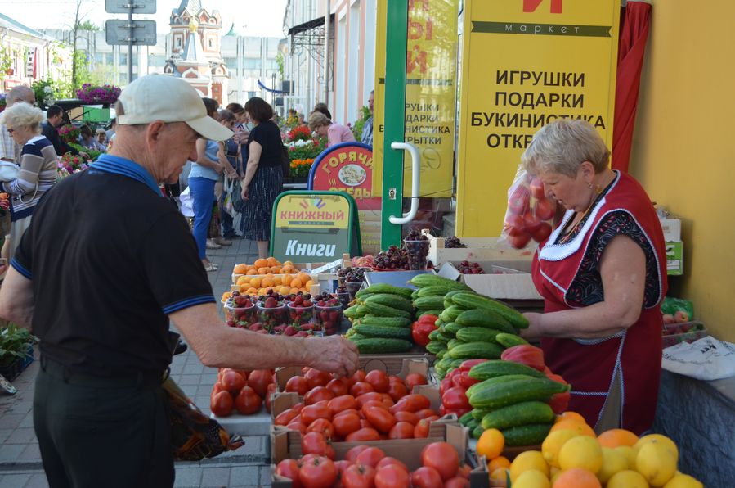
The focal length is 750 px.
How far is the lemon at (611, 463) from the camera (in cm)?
209.4
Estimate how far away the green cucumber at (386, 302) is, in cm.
363.1
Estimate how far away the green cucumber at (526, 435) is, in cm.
237.1
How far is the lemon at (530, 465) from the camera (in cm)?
217.0
